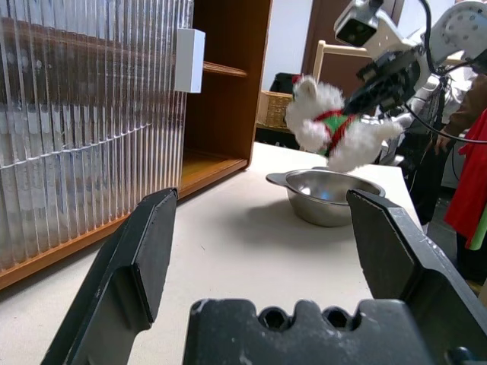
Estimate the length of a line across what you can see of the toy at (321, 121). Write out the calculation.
True size ≈ 12.1 cm
Edges: (290, 104), (378, 154)
Size in the image = √((378 − 290)² + (154 − 104)²) = 101 px
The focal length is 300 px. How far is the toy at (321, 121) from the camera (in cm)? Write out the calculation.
Distance from the camera = focal length × true size ÷ size in the image = 300 × 12.1 ÷ 101 = 35.9 cm
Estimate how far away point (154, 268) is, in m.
0.08
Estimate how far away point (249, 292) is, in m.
0.24
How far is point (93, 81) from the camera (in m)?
0.21
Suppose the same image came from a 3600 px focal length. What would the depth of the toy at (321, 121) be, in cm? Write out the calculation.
Distance from the camera = focal length × true size ÷ size in the image = 3600 × 12.1 ÷ 101 = 431.3 cm
